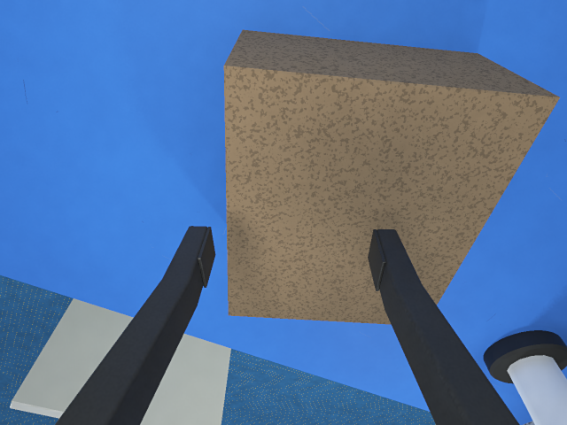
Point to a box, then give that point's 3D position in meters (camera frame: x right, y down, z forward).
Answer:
(361, 166), at (0.038, -0.022, 0.167)

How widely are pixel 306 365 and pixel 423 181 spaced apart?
346mm

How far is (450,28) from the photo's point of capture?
201mm

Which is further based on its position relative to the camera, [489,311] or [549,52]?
[489,311]

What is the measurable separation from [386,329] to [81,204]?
339mm

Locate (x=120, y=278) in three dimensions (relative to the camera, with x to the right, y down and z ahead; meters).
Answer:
(-0.162, 0.066, 0.337)

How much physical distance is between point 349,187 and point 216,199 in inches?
5.38

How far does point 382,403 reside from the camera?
89.15 inches

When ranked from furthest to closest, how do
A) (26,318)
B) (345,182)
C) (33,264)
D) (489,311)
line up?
1. (26,318)
2. (489,311)
3. (33,264)
4. (345,182)

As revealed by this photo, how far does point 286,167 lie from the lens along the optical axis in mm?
167

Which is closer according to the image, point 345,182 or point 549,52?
point 345,182

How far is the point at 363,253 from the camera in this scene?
0.203 m

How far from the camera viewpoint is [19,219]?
0.954 feet

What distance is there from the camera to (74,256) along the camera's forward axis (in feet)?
1.044

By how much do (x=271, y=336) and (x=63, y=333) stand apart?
136.4 centimetres

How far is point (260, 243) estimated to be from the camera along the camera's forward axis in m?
0.198

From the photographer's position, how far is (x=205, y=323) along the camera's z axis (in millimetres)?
384

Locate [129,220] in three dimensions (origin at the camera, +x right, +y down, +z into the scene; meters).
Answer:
(-0.133, 0.007, 0.292)
